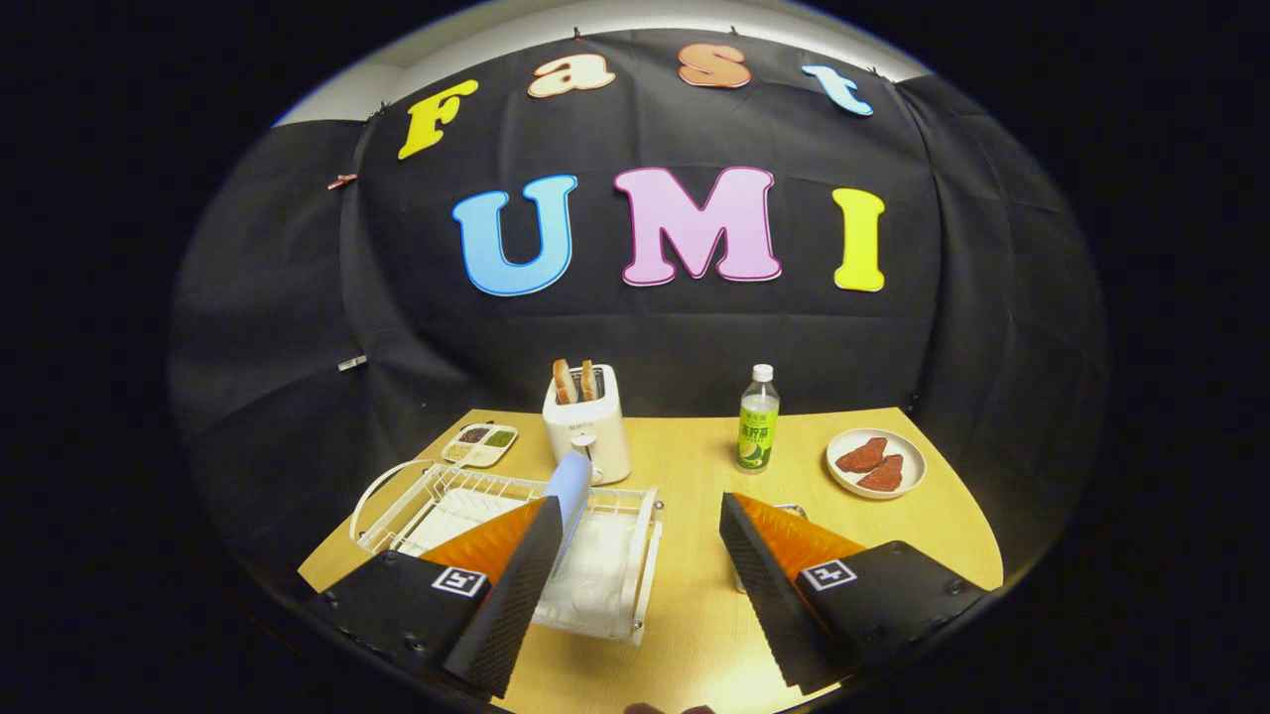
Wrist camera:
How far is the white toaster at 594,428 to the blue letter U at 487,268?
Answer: 0.513 metres
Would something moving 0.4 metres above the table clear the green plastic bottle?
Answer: yes
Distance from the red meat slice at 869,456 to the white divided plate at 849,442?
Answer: 0.062 metres
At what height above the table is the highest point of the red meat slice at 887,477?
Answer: 0.023 metres
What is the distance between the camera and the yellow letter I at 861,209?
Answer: 0.568 metres
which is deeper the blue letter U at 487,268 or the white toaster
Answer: the blue letter U
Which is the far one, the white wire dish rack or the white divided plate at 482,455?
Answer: the white divided plate
